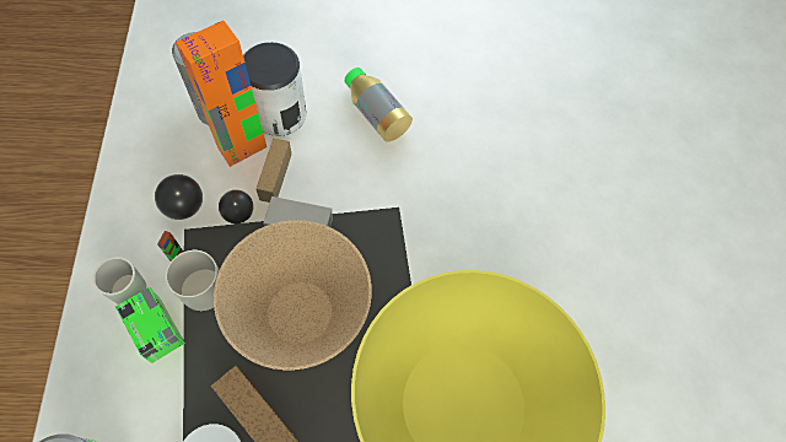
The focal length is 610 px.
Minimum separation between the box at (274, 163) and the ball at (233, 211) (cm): 1
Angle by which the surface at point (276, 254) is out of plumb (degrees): 29
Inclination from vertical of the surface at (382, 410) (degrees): 36
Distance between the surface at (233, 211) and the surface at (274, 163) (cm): 8
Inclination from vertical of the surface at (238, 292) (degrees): 29
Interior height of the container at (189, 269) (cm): 6
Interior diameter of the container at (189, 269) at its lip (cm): 5
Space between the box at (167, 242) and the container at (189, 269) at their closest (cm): 2
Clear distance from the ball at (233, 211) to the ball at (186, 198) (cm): 2
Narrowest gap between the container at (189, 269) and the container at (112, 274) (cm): 4
